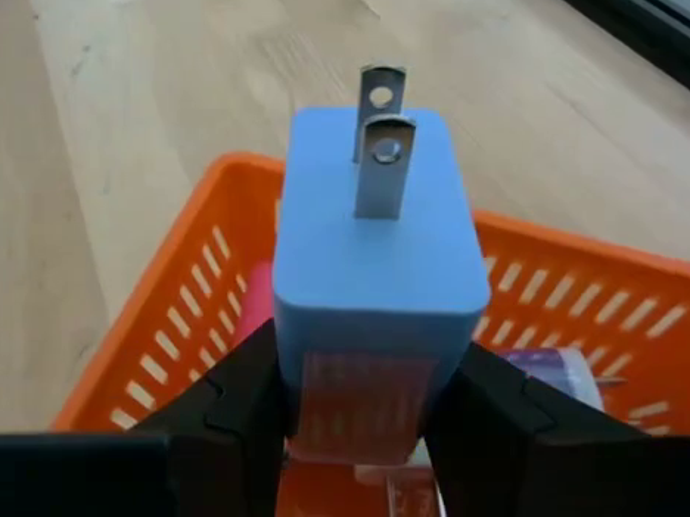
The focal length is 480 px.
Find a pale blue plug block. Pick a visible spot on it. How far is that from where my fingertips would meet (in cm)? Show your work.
Where the fingertips would meet: pixel (346, 336), depth: about 10.9 cm
Pale blue plug block: pixel (381, 280), depth: about 6.3 cm
Forward = object depth - fingertip depth = 6.3 - 10.9 = -4.6 cm
Right of the fingertips: about 0.0 cm
Down from the fingertips: about -1.5 cm
Total distance = sqrt(forward^2 + right^2 + down^2) = sqrt((-4.6)^2 + 0.0^2 + (-1.5)^2) = 4.8 cm
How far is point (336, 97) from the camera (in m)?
0.242
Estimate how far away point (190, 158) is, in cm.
22.0
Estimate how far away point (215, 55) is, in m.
0.263
